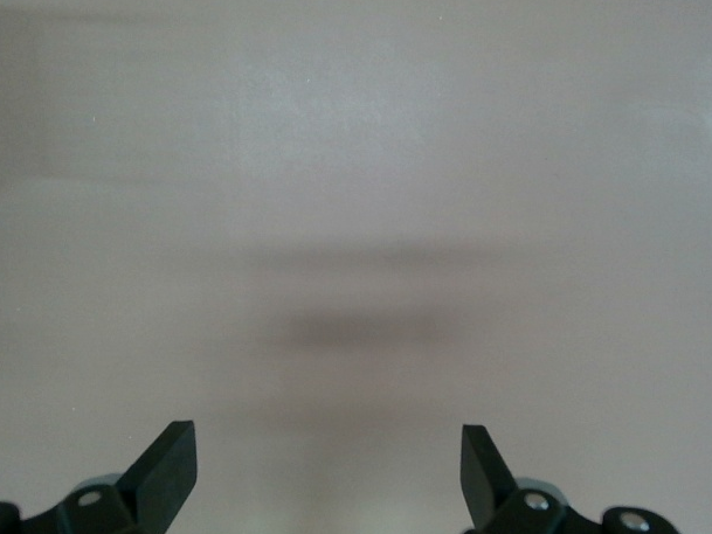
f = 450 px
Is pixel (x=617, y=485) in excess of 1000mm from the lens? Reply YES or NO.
NO.
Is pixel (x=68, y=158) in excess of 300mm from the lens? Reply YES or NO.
YES.
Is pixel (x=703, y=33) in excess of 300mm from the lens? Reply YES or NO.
YES.
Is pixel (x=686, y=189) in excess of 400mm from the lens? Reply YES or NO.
YES.
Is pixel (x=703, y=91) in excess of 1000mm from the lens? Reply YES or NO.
NO.
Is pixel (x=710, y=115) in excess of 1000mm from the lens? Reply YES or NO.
NO.
